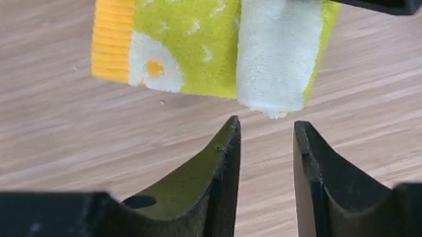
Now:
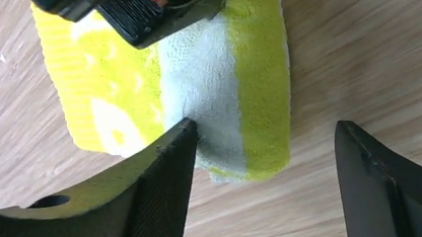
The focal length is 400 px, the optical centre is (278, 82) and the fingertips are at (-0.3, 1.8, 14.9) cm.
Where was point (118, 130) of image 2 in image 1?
[155, 62]
